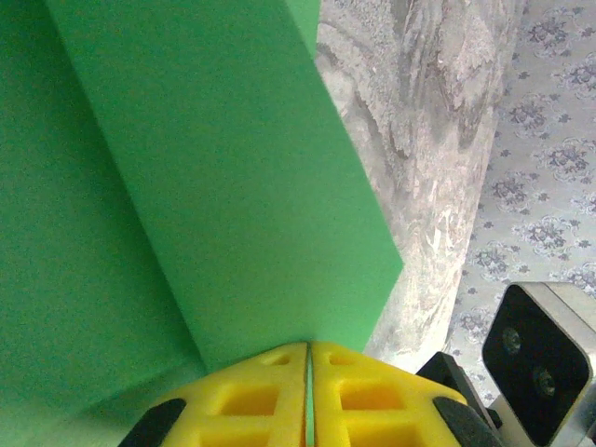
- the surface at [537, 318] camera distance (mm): 119
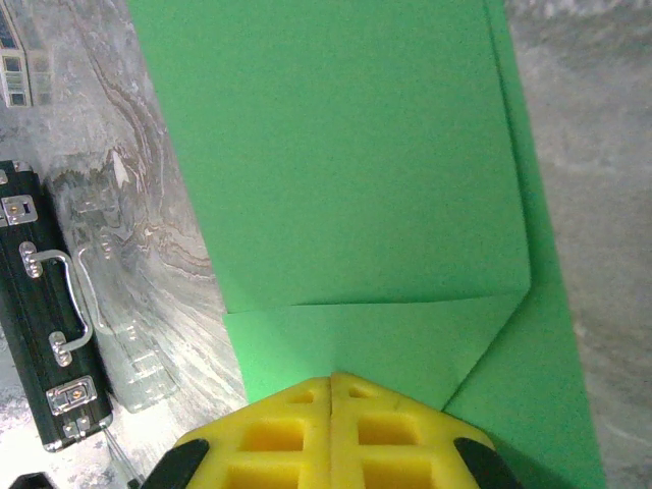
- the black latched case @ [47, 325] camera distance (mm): 399
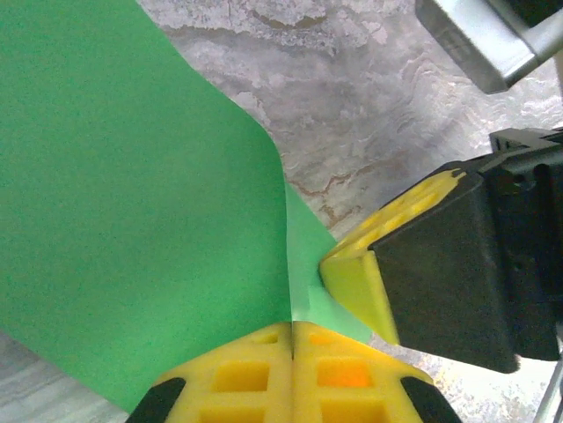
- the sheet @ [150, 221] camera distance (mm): 115
